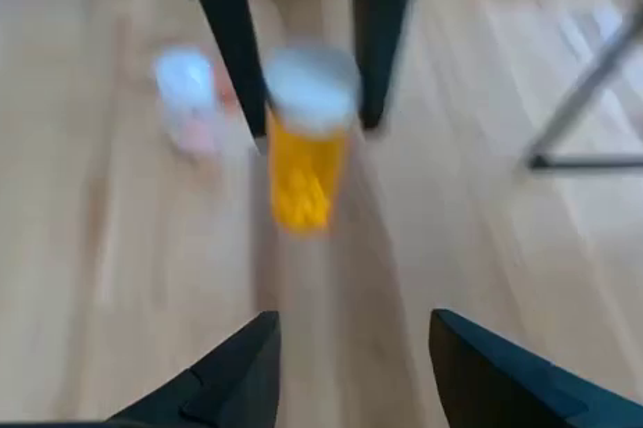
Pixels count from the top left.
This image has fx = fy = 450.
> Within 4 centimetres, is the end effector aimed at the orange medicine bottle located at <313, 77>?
No
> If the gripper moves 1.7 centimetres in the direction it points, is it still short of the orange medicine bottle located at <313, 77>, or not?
Yes
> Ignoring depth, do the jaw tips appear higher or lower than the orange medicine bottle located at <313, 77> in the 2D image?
Lower
